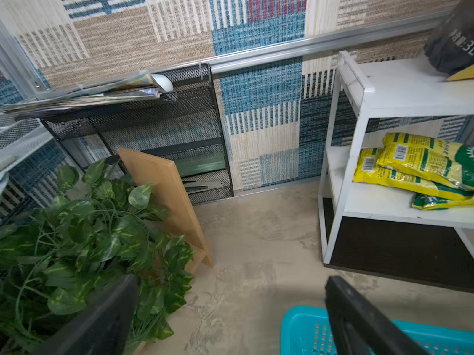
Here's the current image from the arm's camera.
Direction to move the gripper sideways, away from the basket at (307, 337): left.
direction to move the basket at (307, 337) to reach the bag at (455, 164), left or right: right
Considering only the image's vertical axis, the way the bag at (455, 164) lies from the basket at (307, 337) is up.
